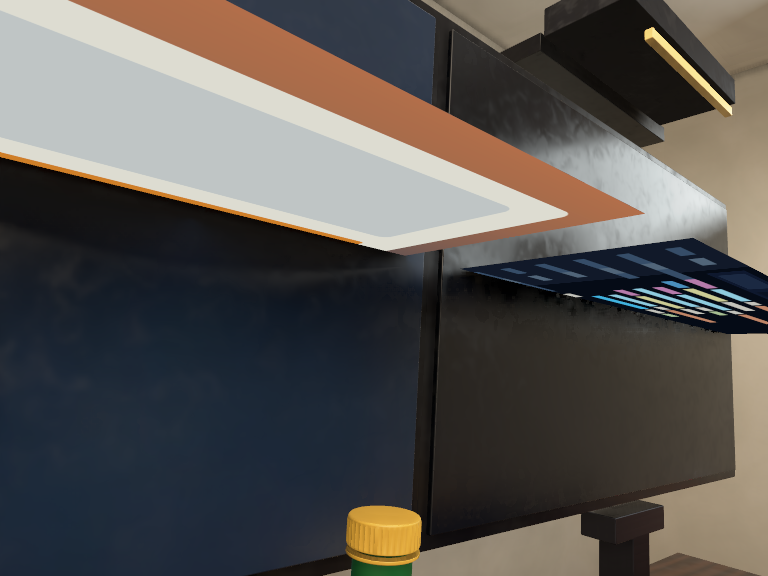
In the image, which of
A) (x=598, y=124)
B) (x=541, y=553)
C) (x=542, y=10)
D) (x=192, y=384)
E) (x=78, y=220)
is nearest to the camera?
(x=78, y=220)

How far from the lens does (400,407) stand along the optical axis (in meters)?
0.590

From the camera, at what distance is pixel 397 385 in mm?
589

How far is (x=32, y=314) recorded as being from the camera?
14.78 inches

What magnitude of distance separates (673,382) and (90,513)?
3.358 feet

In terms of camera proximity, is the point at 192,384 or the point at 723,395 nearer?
the point at 192,384

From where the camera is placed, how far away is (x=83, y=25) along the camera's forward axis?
0.704 feet

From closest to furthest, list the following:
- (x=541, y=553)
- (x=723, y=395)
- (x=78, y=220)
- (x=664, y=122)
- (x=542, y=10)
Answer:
(x=78, y=220)
(x=723, y=395)
(x=664, y=122)
(x=542, y=10)
(x=541, y=553)

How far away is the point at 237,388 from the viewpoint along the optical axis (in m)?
0.469

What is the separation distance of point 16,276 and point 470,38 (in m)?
0.611

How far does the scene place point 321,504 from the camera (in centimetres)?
51.6

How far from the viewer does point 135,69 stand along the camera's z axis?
0.245m

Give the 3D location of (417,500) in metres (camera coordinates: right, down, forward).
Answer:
(0.038, 0.238, 0.606)

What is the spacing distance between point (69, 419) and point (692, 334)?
1.150 metres

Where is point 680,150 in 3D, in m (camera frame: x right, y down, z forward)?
(1.328, -0.616, 2.422)

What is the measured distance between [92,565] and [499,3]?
207.8cm

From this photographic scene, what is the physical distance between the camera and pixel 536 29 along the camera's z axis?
2.080 m

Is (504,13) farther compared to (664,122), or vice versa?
(504,13)

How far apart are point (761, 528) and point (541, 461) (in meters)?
1.840

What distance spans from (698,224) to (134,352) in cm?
120.5

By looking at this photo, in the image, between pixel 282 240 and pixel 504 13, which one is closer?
pixel 282 240

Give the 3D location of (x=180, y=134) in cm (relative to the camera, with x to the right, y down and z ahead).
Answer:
(-11.8, -8.9, 31.4)

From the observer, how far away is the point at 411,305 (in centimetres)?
61.2
